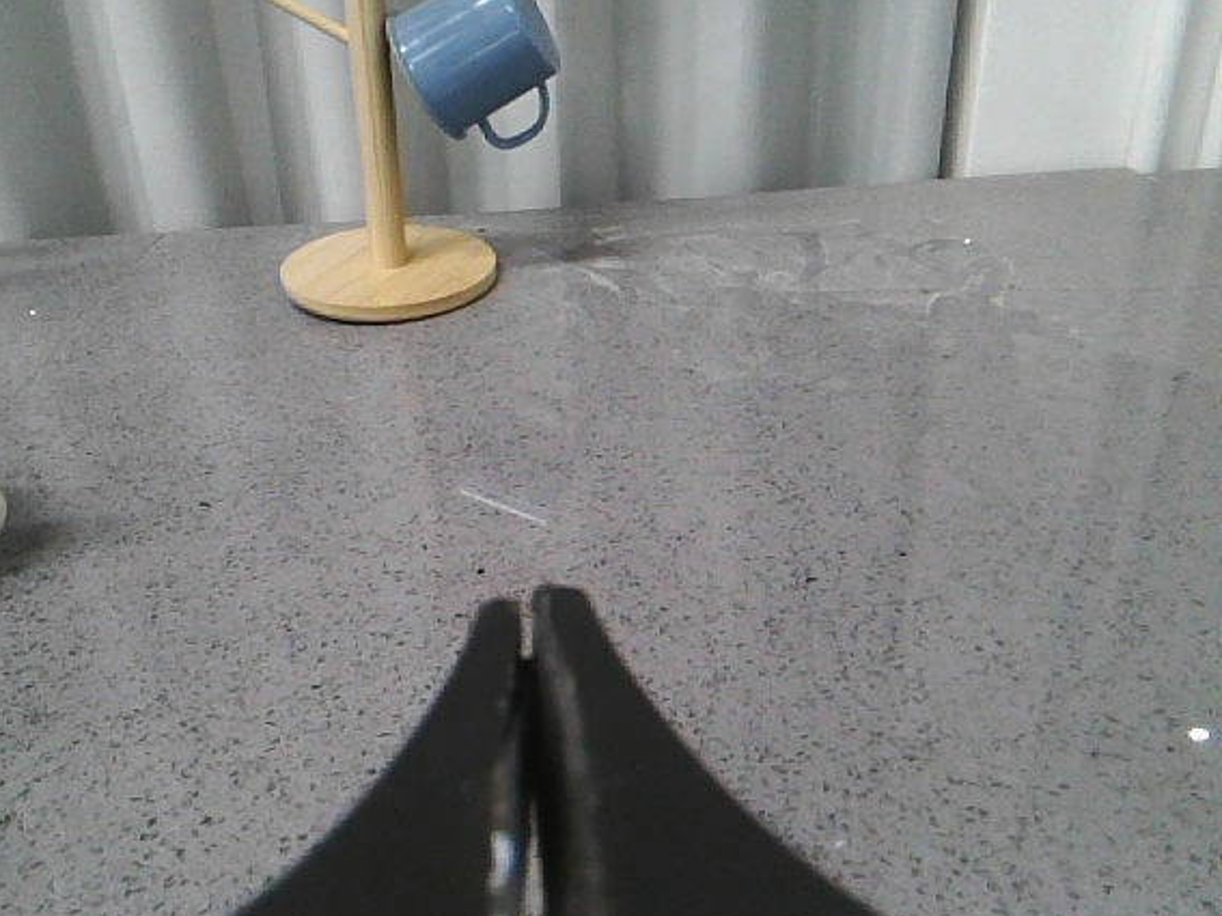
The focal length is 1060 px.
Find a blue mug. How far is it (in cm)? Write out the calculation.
Position in the image: (477, 46)
Opposite edges: (422, 100), (547, 28)
Apparent size = √((547 − 422)² + (100 − 28)²) = 144 px
Actual size ≈ 7.8 cm
Distance = focal length × actual size / apparent size = 1060 × 7.8 / 144 = 57.4 cm
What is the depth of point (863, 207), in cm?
70.6
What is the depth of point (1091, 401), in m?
0.461
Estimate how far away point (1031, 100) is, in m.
0.726
